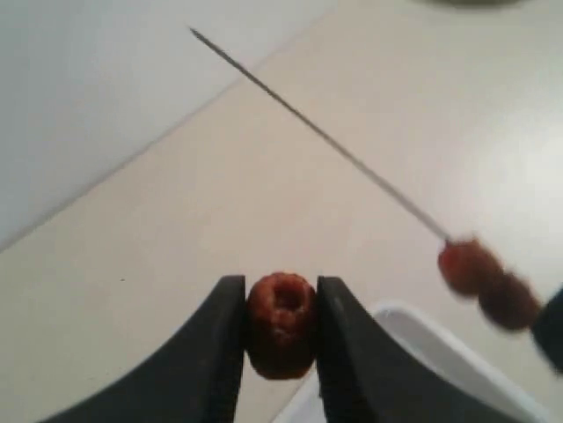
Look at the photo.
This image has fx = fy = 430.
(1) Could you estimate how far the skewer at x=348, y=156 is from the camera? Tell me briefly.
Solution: 16.6 inches from the camera.
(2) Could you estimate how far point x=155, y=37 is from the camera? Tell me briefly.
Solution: 14.9 inches from the camera.
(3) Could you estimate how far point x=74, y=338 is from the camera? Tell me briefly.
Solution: 12.4 inches from the camera.
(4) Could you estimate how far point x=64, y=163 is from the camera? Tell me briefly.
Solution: 14.8 inches from the camera.
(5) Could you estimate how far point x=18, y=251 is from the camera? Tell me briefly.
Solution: 14.2 inches from the camera.
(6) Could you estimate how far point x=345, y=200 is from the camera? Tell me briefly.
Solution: 15.2 inches from the camera.
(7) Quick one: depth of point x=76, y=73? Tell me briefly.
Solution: Estimated at 13.3 inches.
